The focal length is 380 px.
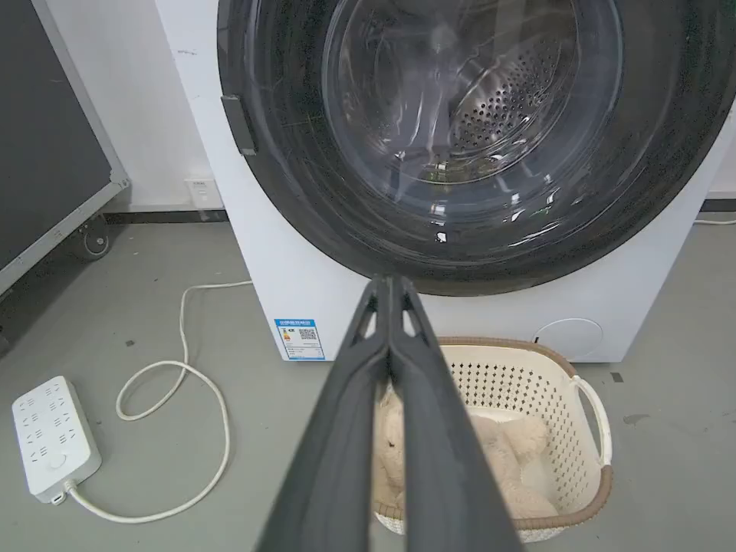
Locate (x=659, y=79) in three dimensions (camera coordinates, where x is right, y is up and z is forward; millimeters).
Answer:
(269, 183, 312)

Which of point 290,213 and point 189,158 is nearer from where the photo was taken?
point 290,213

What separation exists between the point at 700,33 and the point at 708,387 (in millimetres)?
589

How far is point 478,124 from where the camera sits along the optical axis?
440 mm

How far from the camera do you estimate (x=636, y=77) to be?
12.89 inches

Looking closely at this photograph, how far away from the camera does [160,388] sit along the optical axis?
73.5 cm

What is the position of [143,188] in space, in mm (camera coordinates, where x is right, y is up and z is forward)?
(-676, 265, 1167)

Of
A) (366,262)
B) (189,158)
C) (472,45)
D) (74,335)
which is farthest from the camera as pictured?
(189,158)

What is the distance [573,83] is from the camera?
1.277ft

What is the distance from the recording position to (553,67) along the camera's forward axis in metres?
0.386

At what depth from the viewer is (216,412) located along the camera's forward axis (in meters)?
0.678

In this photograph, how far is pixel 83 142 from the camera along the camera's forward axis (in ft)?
3.256

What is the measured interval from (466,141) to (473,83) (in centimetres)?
6.7

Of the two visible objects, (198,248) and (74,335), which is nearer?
(74,335)

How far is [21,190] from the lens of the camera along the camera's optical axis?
0.845m

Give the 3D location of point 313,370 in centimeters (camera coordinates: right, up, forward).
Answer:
(-10.2, -17.8, 71.6)

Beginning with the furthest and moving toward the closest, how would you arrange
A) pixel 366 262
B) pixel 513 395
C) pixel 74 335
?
pixel 74 335
pixel 513 395
pixel 366 262

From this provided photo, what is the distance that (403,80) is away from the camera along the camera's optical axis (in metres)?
0.421

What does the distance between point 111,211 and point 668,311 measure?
60.98 inches

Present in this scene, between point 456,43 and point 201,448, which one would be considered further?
point 201,448

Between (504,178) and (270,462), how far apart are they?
54.2 centimetres

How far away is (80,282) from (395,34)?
106.8 centimetres

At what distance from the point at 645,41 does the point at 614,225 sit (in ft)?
0.599
